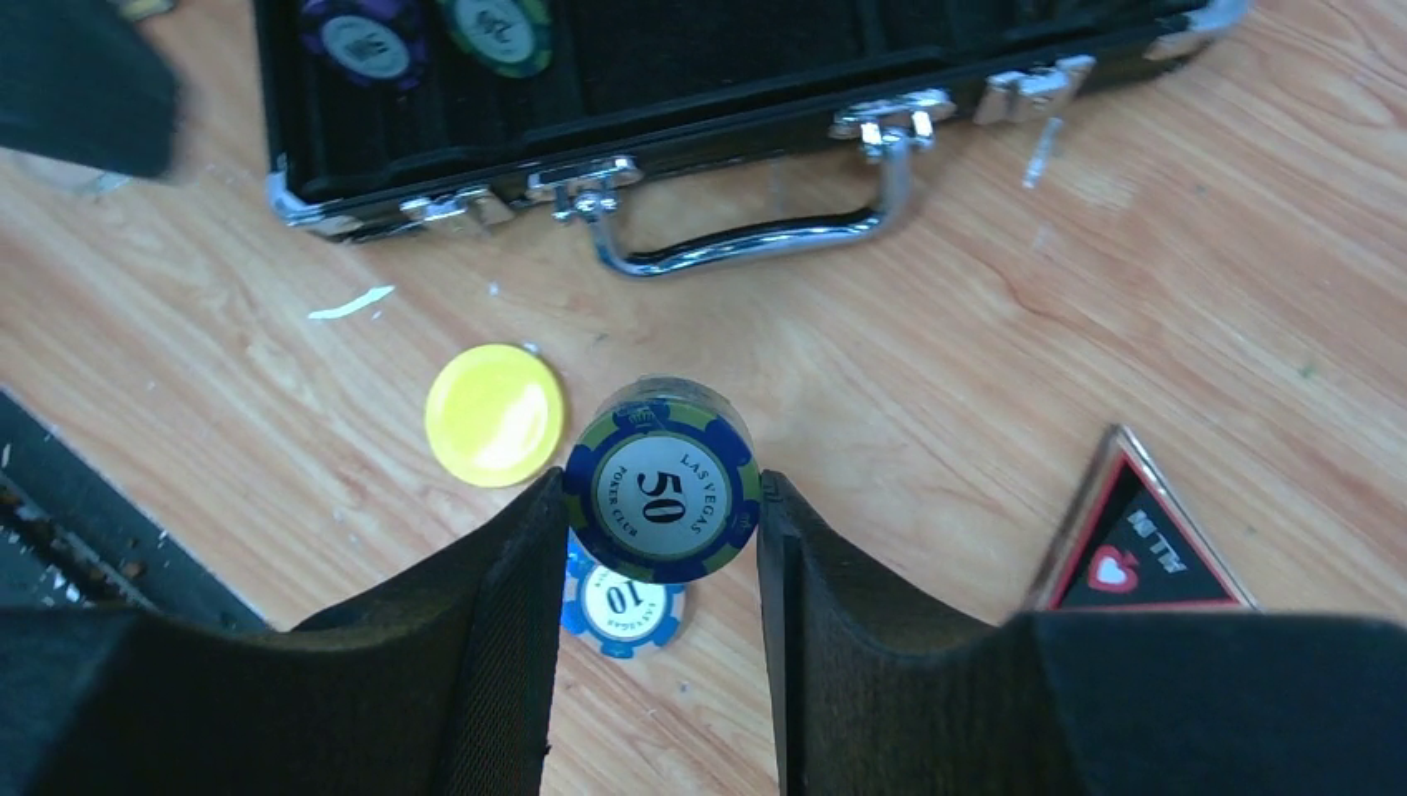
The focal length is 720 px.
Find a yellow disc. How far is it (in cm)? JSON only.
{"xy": [495, 415], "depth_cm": 24.7}
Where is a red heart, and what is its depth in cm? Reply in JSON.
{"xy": [1110, 564], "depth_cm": 21.9}
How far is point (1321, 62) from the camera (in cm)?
23.0
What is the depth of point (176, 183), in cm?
27.5
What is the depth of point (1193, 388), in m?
0.227
